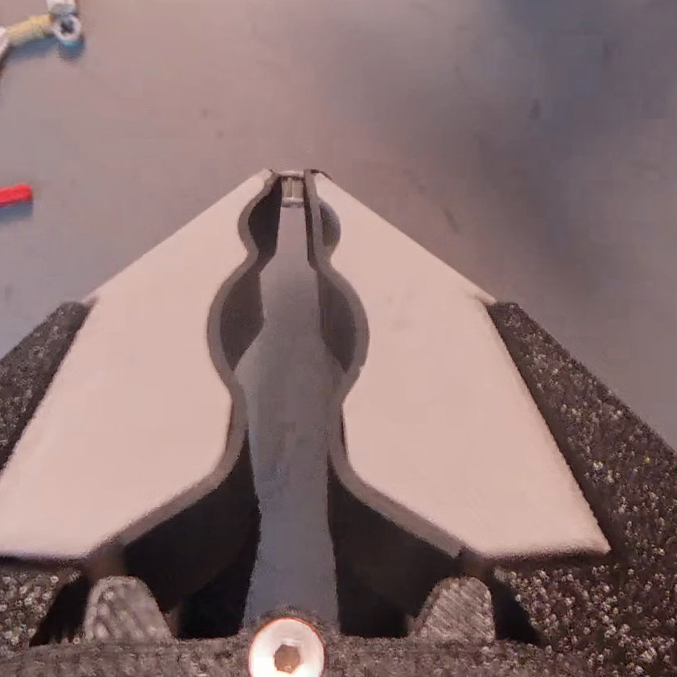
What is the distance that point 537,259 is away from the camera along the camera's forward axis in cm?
17.4

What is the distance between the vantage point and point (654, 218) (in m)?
0.176

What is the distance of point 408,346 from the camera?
91 millimetres

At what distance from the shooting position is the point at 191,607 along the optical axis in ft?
0.542

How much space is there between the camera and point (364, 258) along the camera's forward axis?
0.106 m

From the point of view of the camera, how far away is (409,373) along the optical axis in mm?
87

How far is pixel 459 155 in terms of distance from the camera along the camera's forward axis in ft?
0.567

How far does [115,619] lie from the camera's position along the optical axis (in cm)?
6.1

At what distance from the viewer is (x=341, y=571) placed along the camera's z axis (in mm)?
169
